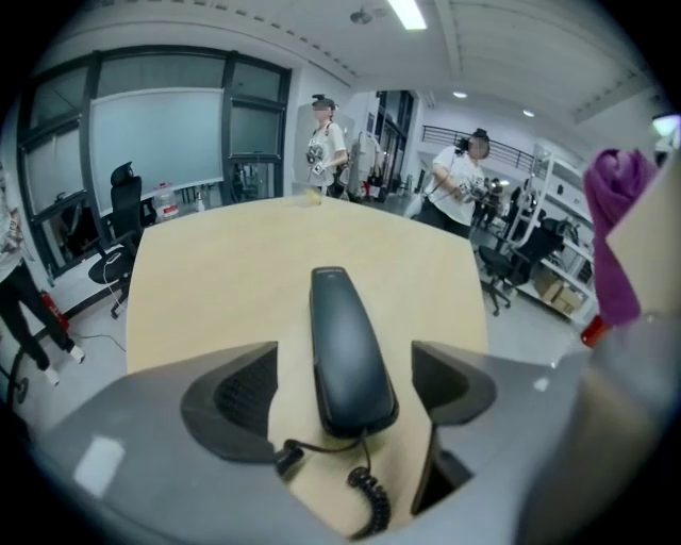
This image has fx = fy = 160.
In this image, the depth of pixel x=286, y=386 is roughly 11 cm.
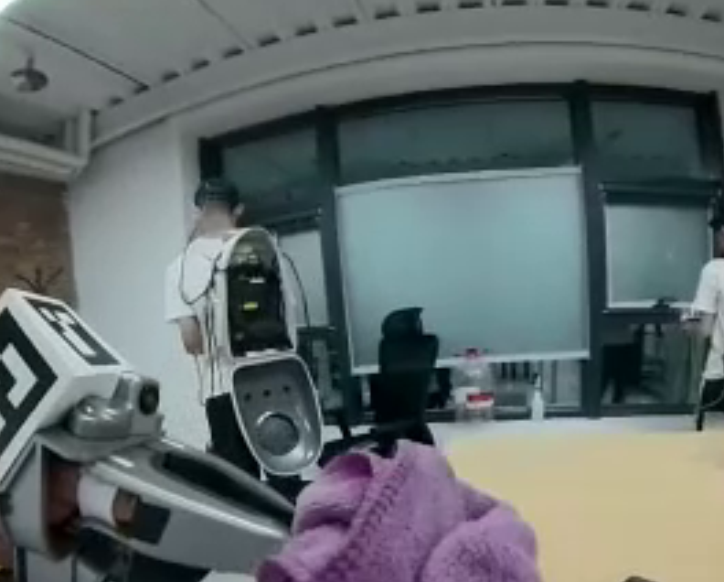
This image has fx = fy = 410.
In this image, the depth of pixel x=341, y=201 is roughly 279 cm.
